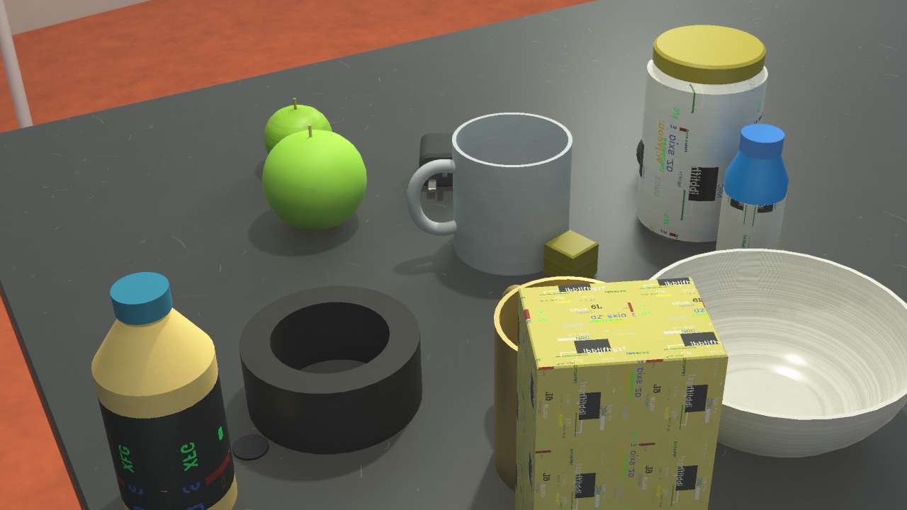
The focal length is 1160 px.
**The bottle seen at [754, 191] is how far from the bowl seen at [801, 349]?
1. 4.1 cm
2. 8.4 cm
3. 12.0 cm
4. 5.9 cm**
3

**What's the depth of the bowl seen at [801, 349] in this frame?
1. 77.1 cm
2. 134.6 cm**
1

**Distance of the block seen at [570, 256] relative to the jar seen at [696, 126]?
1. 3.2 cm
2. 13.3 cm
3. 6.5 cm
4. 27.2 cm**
2

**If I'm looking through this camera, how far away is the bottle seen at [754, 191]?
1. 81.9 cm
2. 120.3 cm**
1

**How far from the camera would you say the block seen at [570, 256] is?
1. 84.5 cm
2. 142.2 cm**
1

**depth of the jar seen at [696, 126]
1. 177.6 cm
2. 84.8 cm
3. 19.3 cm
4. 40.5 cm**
2

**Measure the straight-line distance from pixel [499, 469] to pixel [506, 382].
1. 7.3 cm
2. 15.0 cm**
1

